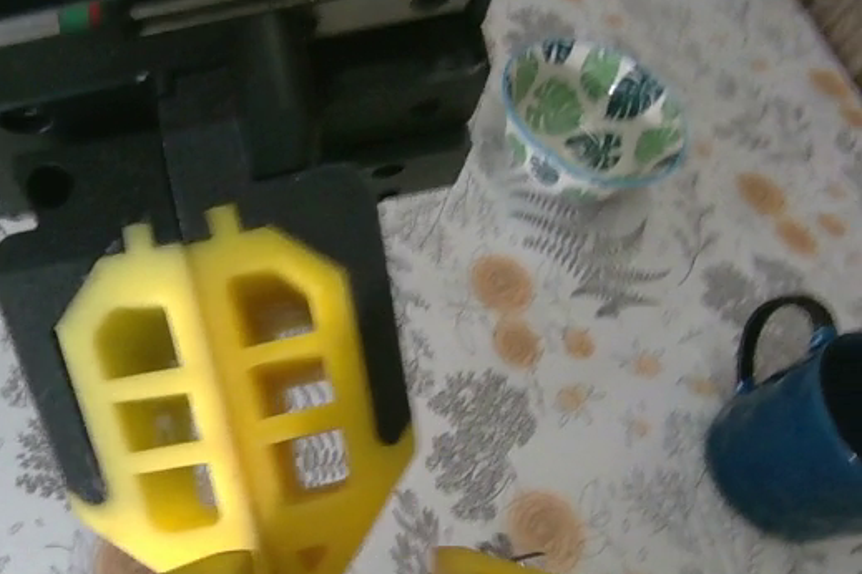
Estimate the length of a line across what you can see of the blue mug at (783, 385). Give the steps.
True size ≈ 12.4 cm
Opposite edges: (783, 296), (783, 536)
Size in pixels = 536 − 296 = 240 px
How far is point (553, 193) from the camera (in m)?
0.411
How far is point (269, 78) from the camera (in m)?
0.085
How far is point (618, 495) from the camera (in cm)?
34.1
